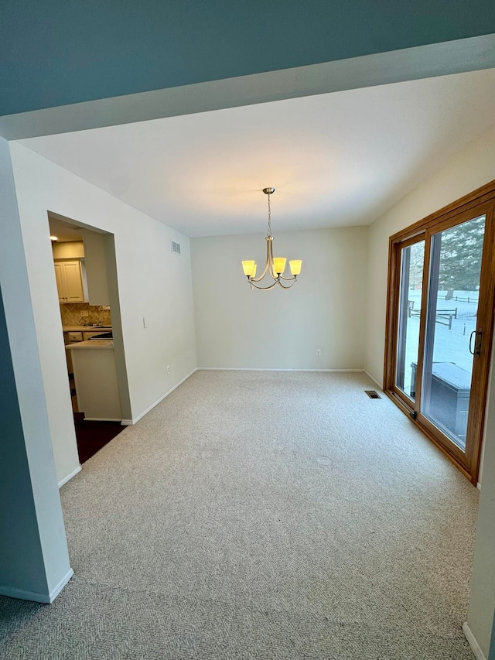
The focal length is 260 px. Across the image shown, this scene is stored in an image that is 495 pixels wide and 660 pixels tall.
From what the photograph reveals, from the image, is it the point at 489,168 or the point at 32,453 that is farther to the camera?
the point at 489,168

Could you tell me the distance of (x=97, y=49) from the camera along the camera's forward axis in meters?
0.85

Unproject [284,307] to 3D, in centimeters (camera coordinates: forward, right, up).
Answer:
(473, 67, 41)

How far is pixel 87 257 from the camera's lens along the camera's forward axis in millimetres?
2941

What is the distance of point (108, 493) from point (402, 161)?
3.54m

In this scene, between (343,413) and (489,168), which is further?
(343,413)

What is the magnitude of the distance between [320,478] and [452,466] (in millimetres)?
1118

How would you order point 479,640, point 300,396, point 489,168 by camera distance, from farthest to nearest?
1. point 300,396
2. point 489,168
3. point 479,640

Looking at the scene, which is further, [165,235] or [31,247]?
[165,235]

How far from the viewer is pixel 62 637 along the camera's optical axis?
114 centimetres

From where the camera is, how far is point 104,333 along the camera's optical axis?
13.5ft

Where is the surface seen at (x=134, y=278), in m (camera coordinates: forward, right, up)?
(3.09, -1.35, 0.61)

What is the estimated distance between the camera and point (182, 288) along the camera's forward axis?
4.52 meters

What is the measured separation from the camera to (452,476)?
2.05 meters

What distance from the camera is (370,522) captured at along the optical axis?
65.7 inches

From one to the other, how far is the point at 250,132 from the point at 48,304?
194 cm

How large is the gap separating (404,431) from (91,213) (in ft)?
12.5

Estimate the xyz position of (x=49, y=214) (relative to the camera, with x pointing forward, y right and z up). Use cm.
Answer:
(214, -163, 95)

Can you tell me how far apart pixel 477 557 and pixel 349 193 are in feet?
9.78

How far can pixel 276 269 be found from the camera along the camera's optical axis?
2836 millimetres

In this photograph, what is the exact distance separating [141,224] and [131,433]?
249 centimetres

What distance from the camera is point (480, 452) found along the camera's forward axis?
1.86 meters

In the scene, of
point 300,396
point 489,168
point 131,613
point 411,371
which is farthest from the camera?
point 300,396
